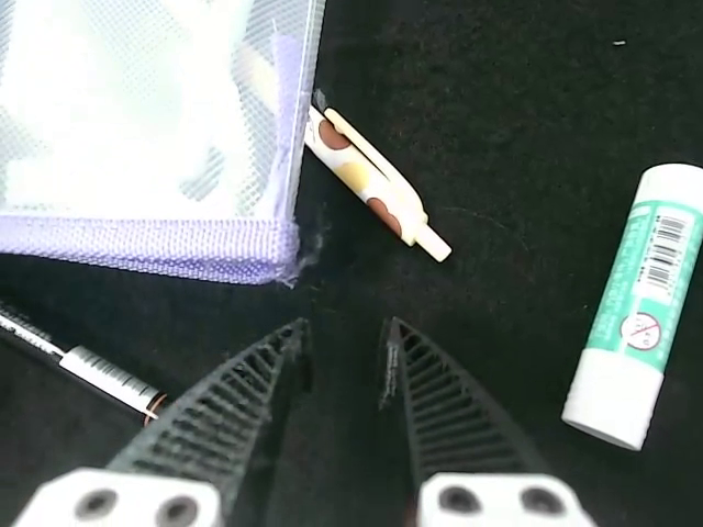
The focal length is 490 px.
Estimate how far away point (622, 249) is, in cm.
15.3
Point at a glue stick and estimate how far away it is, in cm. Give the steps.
Location: (632, 309)
Edge pixels: (599, 437), (690, 165)
Span in the image = sqrt((690 - 599)^2 + (437 - 165)^2) = 287 px
True span ≈ 8.5 cm
Distance = focal length * true span / span in the image = 490 * 8.5 / 287 = 14.5 cm
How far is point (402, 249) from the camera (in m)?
0.162
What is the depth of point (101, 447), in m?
0.150
